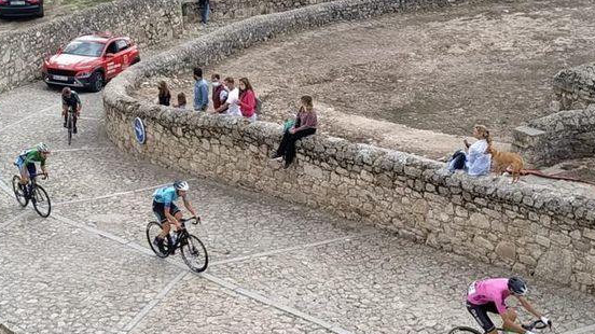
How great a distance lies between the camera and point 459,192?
12.7 m

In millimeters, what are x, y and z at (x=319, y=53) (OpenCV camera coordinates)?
(584, -3000, 23704)

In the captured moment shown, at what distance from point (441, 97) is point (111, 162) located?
284 inches

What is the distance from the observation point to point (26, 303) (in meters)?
12.0

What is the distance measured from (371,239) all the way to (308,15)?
44.9ft

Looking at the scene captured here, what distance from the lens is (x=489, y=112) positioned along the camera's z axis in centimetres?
1856

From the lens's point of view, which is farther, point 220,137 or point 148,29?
point 148,29

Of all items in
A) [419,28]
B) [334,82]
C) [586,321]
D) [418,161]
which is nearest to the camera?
[586,321]

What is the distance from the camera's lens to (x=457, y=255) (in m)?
13.0

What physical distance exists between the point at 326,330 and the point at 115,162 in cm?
818

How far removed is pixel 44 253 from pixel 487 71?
12.2 meters

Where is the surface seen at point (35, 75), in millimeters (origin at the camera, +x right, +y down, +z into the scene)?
(-7359, -2553, 25241)

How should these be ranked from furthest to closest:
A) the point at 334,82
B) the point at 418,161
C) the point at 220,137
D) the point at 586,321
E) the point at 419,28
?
the point at 419,28
the point at 334,82
the point at 220,137
the point at 418,161
the point at 586,321

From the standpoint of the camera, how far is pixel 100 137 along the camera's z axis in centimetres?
1979

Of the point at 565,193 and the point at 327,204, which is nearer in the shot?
the point at 565,193

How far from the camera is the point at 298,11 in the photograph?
2623cm

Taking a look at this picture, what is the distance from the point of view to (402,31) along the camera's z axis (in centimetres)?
2581

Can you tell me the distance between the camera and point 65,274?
504 inches

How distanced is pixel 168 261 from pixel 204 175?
366 cm

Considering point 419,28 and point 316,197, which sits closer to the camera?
point 316,197

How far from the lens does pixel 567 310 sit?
11408 millimetres

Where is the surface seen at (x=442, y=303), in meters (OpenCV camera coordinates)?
(1.90, 1.79, 11.74)

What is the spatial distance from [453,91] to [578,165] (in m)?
5.48
